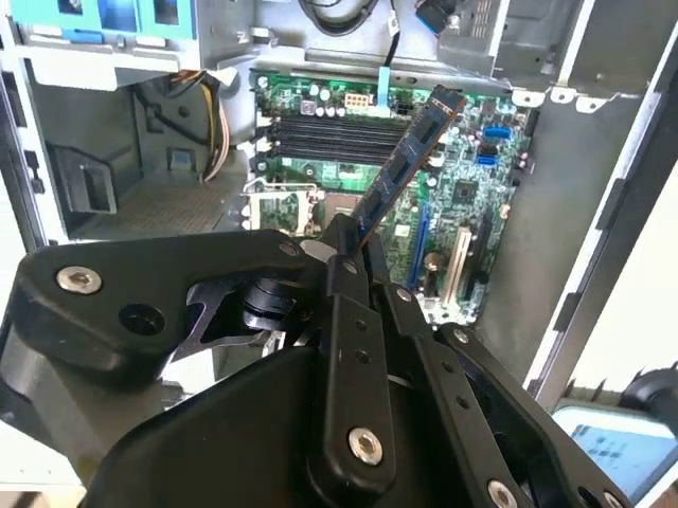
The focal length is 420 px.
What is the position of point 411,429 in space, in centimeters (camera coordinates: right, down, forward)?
(1.4, 3.3, 7.9)

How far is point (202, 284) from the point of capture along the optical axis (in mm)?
89

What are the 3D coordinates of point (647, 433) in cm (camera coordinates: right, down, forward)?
(40.4, 23.6, 54.2)

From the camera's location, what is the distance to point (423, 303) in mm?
453

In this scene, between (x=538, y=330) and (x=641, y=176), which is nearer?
(x=641, y=176)

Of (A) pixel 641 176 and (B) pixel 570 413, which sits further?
(B) pixel 570 413

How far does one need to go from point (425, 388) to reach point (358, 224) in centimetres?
7.7

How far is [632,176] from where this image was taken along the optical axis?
0.230m

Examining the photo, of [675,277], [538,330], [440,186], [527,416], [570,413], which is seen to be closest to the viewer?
[527,416]

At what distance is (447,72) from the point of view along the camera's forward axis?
0.356 metres

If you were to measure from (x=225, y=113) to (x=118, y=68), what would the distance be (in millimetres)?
159

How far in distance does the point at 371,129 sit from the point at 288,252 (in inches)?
10.69

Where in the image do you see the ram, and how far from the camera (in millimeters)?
(408, 160), 138 millimeters

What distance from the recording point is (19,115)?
8.49 inches

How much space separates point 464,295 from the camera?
0.447 metres

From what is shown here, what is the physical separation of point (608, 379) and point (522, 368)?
0.271 metres

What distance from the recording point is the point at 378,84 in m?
0.334

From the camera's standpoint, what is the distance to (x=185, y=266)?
0.285 feet
